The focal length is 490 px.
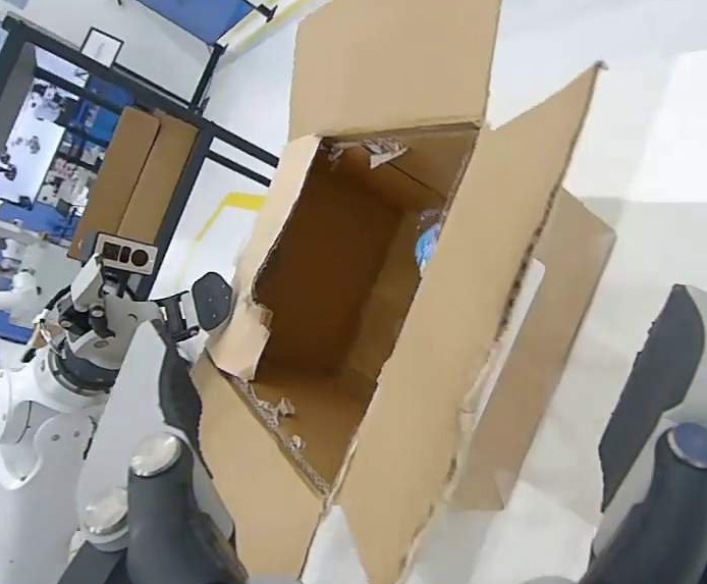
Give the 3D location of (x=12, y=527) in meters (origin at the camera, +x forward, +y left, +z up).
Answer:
(0.536, 0.331, -0.232)

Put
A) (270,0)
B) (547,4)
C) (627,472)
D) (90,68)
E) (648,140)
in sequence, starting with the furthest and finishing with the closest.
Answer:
(270,0)
(547,4)
(90,68)
(648,140)
(627,472)

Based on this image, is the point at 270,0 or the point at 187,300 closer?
the point at 187,300

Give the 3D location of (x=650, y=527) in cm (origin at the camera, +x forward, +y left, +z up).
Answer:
(6.3, -4.0, -3.3)

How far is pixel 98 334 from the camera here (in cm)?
46.1

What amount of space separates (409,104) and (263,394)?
0.265m

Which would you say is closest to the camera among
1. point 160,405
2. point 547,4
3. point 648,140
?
point 160,405

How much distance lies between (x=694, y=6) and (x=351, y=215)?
1.035 meters

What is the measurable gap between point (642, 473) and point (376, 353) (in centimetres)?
48.8

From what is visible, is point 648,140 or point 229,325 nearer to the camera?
point 648,140

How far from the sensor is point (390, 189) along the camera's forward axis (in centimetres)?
52.9

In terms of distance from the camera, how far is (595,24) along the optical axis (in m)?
1.204

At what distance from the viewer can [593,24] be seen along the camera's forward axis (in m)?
1.210

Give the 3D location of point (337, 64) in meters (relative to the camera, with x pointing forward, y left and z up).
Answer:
(0.415, 0.015, 0.186)

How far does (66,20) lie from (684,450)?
4.575 metres

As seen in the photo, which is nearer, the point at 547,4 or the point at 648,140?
the point at 648,140

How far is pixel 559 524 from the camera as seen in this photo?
0.330 m

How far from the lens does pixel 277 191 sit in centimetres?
50.6

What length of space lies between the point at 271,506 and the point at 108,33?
430.2 cm

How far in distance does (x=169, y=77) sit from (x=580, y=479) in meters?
4.289

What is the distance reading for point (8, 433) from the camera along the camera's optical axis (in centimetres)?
50.2

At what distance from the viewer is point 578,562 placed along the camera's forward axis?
0.312 m

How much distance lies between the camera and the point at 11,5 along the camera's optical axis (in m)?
3.551
